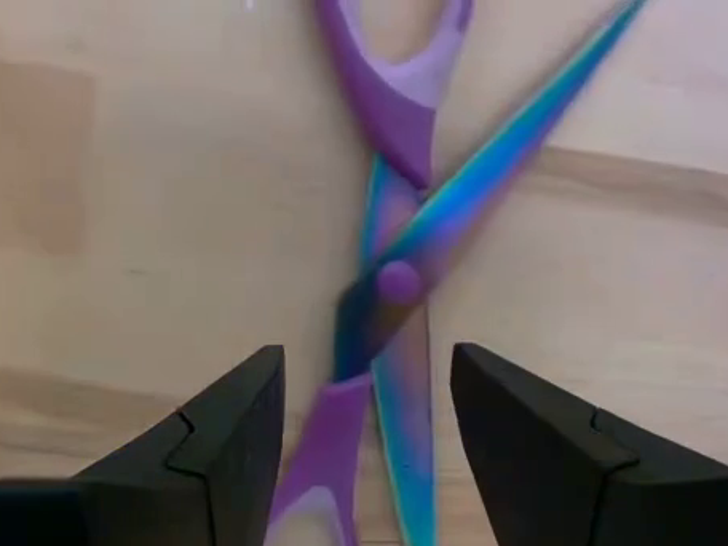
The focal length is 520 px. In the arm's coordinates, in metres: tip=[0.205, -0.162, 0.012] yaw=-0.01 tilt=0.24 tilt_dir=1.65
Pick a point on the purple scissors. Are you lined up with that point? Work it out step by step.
Purple scissors: at (390, 304)
Spot straight below the gripper: (375, 347)
Error right in the picture: about 0.003 m
Error up in the picture: about 0.011 m
Picture right, in the arm's axes = (cos(yaw), sin(yaw)) = (cos(-0.01), sin(-0.01)) = (1.000, -0.010)
Picture up, in the arm's axes = (-sin(yaw), cos(yaw)) = (0.010, 1.000)
Move = error right * picture right + error up * picture up = 0.003 * (1.000, -0.010) + 0.011 * (0.010, 1.000) = (0.003, 0.011) m
Target = tip + move = (0.205, -0.162) + (0.003, 0.011) = (0.208, -0.151) m
Distance to move = sqrt(0.003^2 + 0.011^2) = 0.011 m
Lined up (within 0.02 m)? 0.011 < 0.02, so yes
